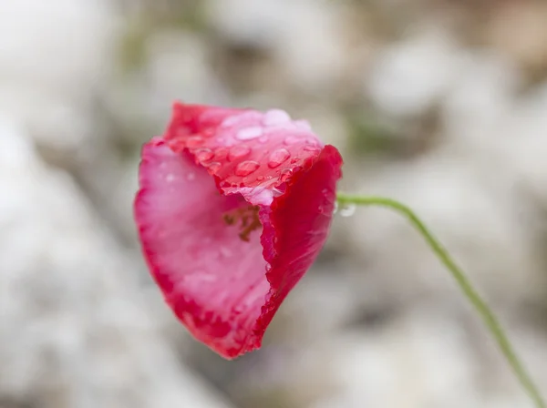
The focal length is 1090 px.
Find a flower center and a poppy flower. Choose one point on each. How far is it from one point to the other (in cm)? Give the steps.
Flower center: at (244, 219), depth ≈ 22.9 cm
Poppy flower: at (232, 218), depth ≈ 22.9 cm
Gap across the image ≈ 0.3 cm
Depth gap = 22.9 − 22.9 = 0.0 cm
Total distance = √(gap across the image² + depth gap²) = √(0.3² + 0.0²) = 0.3 cm
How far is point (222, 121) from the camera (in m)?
0.226
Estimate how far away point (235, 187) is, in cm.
19.8
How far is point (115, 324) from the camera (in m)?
0.292
